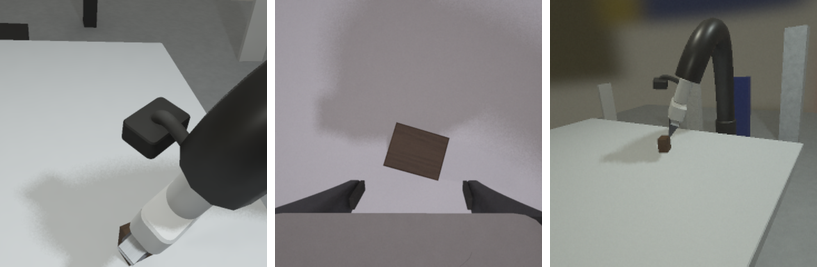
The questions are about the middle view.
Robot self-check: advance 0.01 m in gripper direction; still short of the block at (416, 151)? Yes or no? Yes
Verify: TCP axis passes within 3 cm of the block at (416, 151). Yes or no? Yes
